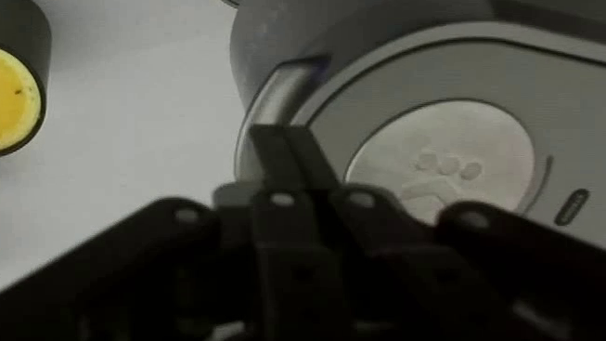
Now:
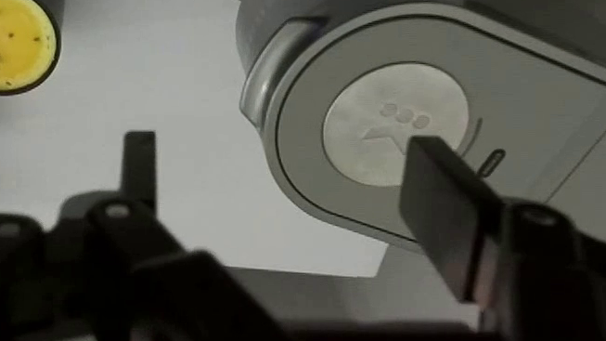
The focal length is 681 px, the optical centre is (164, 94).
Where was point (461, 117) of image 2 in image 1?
[524, 159]
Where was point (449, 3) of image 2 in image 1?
[487, 18]
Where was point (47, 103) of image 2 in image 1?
[49, 151]
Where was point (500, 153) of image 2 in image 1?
[582, 194]
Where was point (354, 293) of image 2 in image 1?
hidden
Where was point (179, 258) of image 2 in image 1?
on the gripper
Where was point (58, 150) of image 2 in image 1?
[72, 198]
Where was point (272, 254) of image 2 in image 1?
hidden
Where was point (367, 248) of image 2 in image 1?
hidden
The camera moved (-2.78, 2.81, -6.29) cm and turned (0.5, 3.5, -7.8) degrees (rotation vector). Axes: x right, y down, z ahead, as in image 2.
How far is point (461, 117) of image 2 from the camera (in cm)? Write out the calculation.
Match in image 1: (524, 159)
Lens distortion: small
Corrected for the turn = (524, 159) rotated by (-0.5, -3.5, 7.8) degrees = (461, 207)
Shift in y = 207 - 117 = 90 px
Pixels from centre = 207 - 94 = 113 px
Depth = (focal length * move down - pixels from centre * move ahead) / shift = (681 * 2.81 - 113 * (-6.29)) / 90 = (1913.61 - (-710.77)) / 90 = 2624.38 / 90 = 29.2 cm
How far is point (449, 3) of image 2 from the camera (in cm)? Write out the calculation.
Match in image 1: (487, 18)
Lens distortion: small
Corrected for the turn = (487, 18) rotated by (-0.5, -3.5, 7.8) degrees = (444, 66)
Shift in y = 66 - 3 = 63 px
Pixels from centre = 66 - 94 = -28 px
Depth = (focal length * move down - pixels from centre * move ahead) / shift = (681 * 2.81 - (-28) * (-6.29)) / 63 = (1913.61 - 176.12) / 63 = 1737.49 / 63 = 27.6 cm
